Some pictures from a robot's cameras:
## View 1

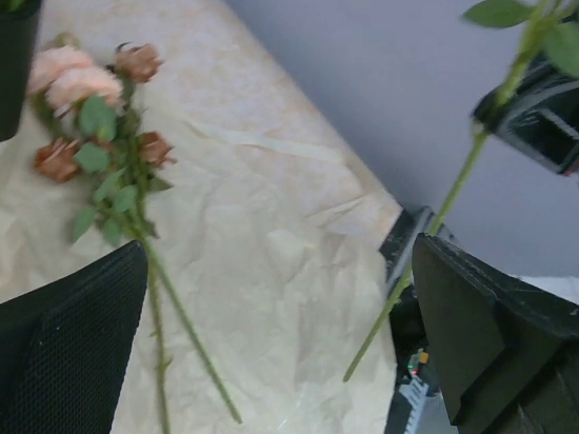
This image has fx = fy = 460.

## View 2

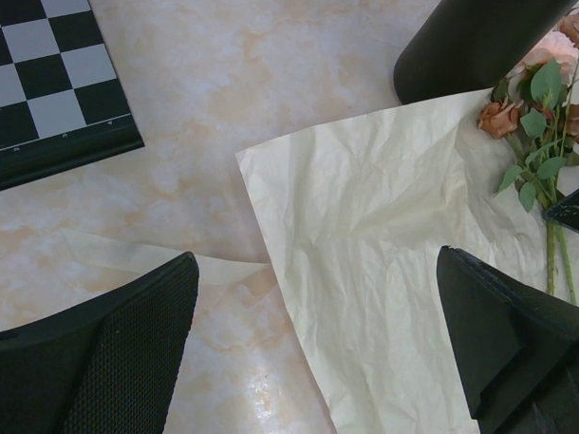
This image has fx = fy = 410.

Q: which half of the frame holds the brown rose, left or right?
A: right
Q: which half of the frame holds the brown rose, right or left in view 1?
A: left
